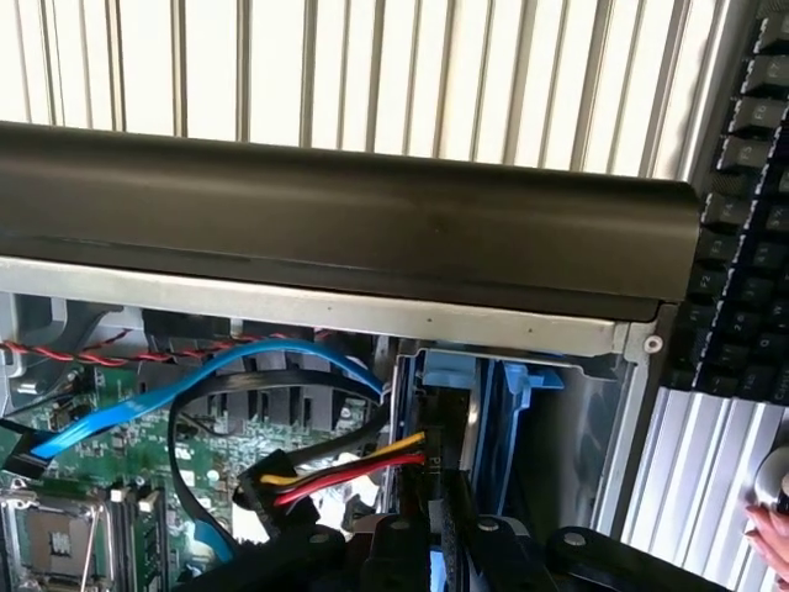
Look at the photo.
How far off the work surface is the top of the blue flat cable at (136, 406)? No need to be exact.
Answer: 14 cm
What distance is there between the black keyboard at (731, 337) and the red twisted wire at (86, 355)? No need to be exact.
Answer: 31 cm
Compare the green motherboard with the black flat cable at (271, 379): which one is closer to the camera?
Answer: the black flat cable
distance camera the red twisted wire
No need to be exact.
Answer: 15 cm
